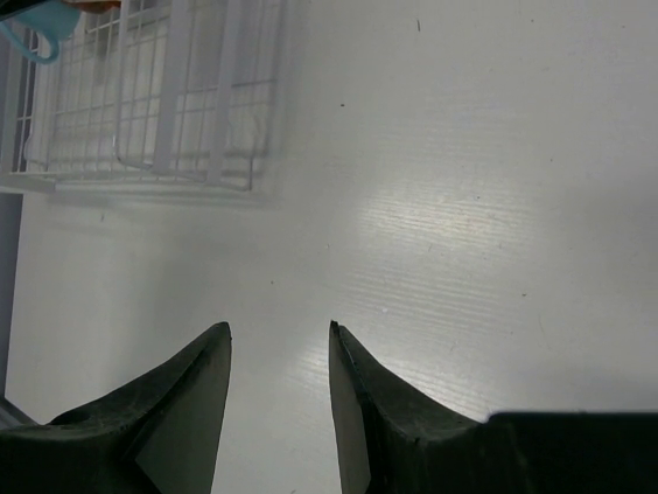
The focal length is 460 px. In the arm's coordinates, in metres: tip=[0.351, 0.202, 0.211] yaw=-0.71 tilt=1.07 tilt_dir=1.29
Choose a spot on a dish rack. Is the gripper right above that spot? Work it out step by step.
Dish rack: at (195, 88)
Where the gripper would land: (465, 316)
Offset right in the image ≈ -0.264 m
Offset up in the image ≈ 0.227 m
Image right, in the arm's axes = (cos(yaw), sin(yaw)) = (cos(-0.71), sin(-0.71)) = (0.758, -0.652)
Image up, in the arm's axes = (-sin(yaw), cos(yaw)) = (0.652, 0.758)
Move = offset right × image right + offset up × image up = -0.264 × (0.758, -0.652) + 0.227 × (0.652, 0.758) = (-0.052, 0.344) m
Goal = tip + move = (0.351, 0.202) + (-0.052, 0.344) = (0.299, 0.546) m
Distance to move = √((-0.052)² + 0.344²) = 0.348 m
Lined up (within 0.02 m)? 0.348 ≥ 0.02, so no
